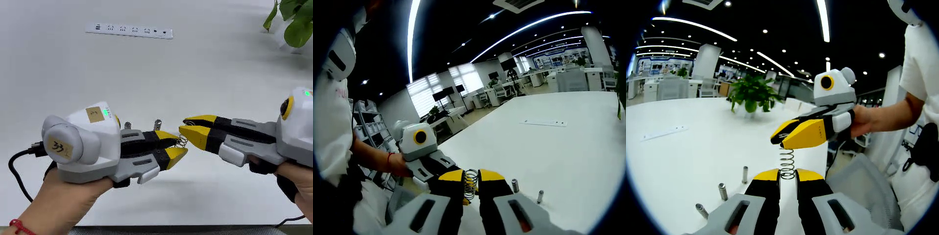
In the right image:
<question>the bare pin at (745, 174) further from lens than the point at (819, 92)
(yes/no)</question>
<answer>yes</answer>
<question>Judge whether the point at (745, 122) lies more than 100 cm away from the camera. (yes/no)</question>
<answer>no</answer>
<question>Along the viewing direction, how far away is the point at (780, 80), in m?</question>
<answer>That's 5.630 m.</answer>
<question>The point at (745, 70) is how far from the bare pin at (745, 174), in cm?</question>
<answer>Best guess: 669.7 cm.</answer>
